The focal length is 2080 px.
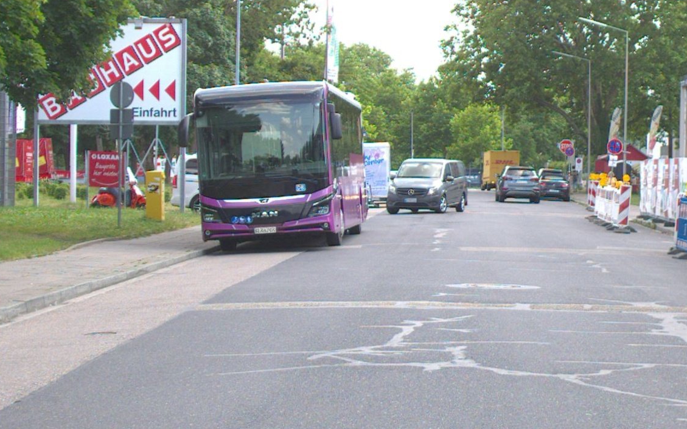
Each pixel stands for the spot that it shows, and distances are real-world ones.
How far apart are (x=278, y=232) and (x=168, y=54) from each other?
19.3 m

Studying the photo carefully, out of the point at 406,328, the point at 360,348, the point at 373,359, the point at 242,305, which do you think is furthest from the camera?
the point at 242,305

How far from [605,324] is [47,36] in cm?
2270

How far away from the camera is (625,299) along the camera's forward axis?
78.7 feet

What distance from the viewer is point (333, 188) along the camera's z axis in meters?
39.2

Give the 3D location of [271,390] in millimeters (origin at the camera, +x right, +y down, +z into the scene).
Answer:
(-484, 1190, 14173)

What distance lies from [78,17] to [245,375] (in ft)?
85.0

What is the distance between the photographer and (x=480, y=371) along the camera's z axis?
50.6ft

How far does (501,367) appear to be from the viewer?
1577cm

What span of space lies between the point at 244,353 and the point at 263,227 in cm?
2231

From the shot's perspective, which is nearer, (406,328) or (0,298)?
(406,328)

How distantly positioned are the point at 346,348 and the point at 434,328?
2152 millimetres

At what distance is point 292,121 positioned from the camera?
40.7 meters

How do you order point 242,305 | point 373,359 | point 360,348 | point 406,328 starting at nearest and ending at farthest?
point 373,359 → point 360,348 → point 406,328 → point 242,305

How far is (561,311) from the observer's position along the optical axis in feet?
70.5

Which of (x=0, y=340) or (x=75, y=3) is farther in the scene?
(x=75, y=3)

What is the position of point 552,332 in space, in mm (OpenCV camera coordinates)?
(1891, 1065, 18879)

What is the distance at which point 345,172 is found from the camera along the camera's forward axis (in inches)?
1544

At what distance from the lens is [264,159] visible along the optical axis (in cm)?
4183

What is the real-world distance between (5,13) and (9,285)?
396 inches

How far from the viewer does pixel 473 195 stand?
70.7 m

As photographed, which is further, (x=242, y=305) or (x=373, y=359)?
(x=242, y=305)

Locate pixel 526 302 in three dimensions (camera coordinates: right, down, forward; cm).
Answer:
(201, 96, 2285)
